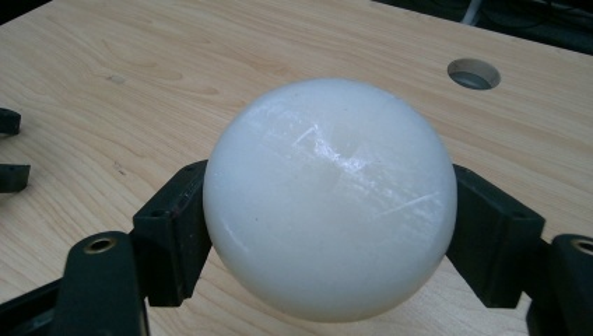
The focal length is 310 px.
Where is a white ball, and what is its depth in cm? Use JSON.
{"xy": [330, 191], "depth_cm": 7.0}
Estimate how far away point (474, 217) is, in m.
0.077
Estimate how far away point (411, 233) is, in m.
0.069
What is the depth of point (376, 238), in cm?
6.8
